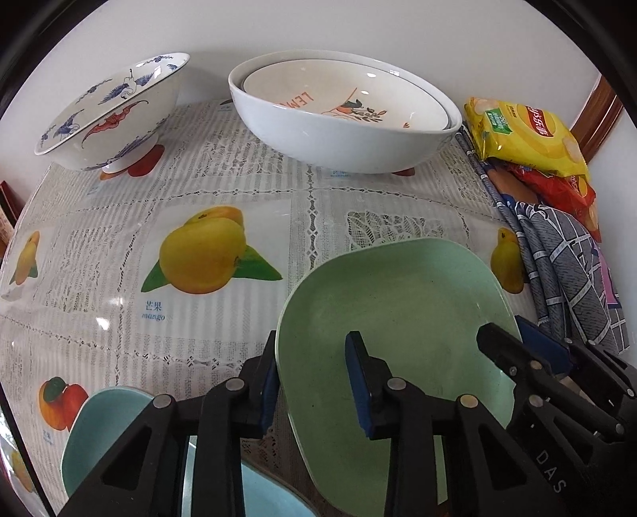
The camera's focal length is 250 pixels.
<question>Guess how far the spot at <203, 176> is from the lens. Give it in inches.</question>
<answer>6.8 inches</answer>
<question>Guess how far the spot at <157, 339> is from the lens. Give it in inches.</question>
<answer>4.7 inches</answer>
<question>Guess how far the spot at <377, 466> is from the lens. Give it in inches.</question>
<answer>3.9 inches</answer>
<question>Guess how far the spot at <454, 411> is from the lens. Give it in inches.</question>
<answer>2.6 inches</answer>
